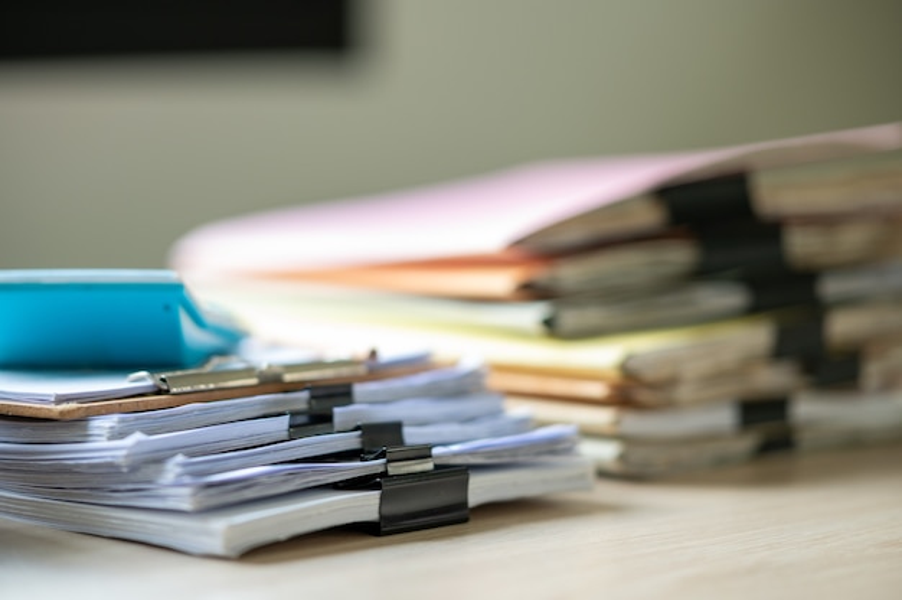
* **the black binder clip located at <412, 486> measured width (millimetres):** 48
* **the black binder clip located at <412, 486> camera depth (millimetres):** 990
